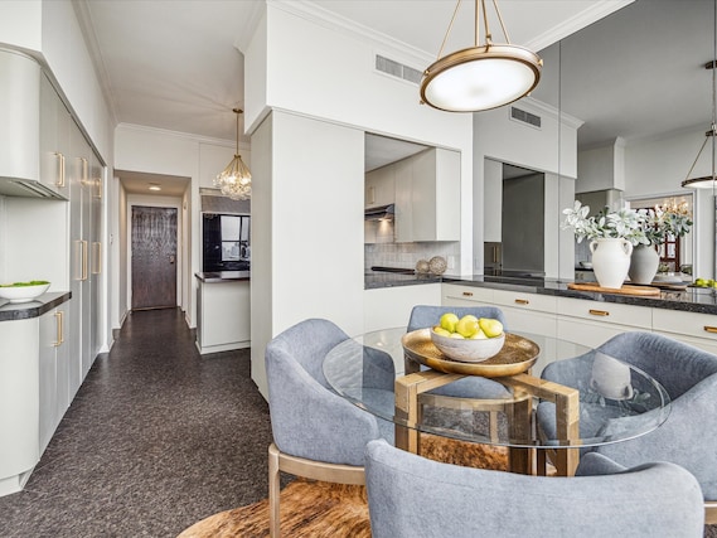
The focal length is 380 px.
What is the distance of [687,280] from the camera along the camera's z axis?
9.31 feet

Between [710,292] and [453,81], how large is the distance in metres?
2.18

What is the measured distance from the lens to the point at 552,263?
4942mm

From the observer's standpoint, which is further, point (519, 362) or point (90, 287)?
point (90, 287)

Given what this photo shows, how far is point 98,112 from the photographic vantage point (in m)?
4.03

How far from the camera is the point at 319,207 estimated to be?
9.71 feet

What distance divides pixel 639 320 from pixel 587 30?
2561 mm

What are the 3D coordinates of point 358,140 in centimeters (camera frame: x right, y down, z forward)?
(0, -108, 316)

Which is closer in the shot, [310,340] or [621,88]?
[310,340]

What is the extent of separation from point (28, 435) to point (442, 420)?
2151 millimetres

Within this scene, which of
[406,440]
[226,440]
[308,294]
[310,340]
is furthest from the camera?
[308,294]

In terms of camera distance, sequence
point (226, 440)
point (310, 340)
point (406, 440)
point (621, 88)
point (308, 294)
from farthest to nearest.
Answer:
point (621, 88) → point (308, 294) → point (226, 440) → point (310, 340) → point (406, 440)

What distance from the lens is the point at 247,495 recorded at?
189cm

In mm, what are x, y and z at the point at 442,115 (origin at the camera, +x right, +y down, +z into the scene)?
(846, -1531, 3716)

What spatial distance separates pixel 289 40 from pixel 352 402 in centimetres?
266

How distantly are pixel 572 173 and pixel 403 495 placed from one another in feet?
15.0

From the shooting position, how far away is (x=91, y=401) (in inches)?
122

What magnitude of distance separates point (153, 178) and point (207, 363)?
3.42 meters

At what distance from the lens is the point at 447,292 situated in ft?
12.2

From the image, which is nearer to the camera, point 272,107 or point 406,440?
point 406,440

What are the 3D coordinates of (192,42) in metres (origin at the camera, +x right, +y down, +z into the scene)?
(-1.45, -1.99, 3.36)

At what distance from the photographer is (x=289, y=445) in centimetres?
138

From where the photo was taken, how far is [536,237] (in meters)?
4.99
